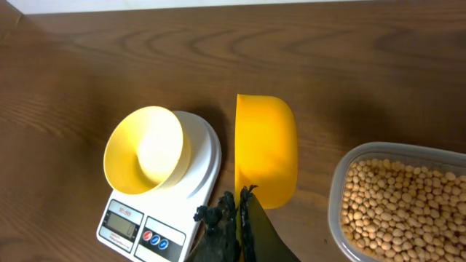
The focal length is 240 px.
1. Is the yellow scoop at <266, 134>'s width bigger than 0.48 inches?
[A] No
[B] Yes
[B]
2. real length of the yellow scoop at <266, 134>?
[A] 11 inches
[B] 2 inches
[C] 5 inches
[B]
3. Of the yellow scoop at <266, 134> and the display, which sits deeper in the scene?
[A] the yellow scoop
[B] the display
[B]
